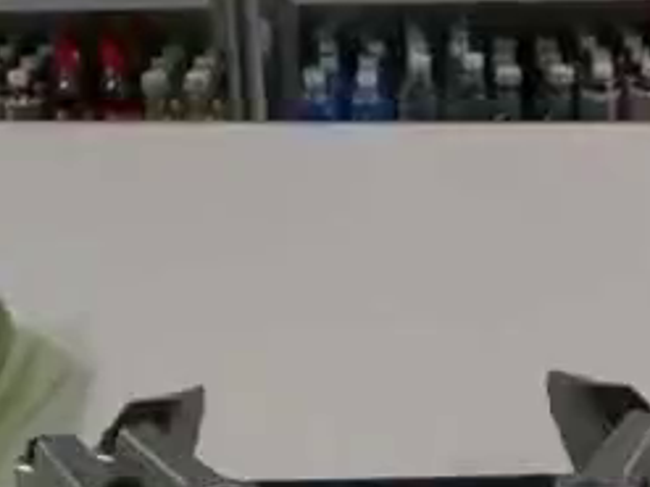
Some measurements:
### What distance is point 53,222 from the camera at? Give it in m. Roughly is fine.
0.52 m

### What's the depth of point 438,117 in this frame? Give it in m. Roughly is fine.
1.37 m

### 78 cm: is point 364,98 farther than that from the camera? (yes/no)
yes

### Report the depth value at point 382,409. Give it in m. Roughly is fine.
0.36 m

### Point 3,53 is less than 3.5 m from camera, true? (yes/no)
yes

